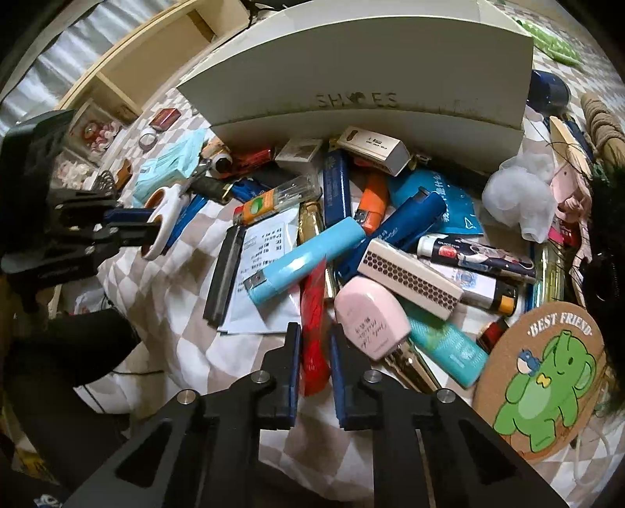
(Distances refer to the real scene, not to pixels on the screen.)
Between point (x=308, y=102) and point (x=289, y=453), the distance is 25.6 cm.
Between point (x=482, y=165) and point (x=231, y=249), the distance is 20.6 cm.
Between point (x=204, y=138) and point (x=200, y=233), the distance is 17.6 cm.
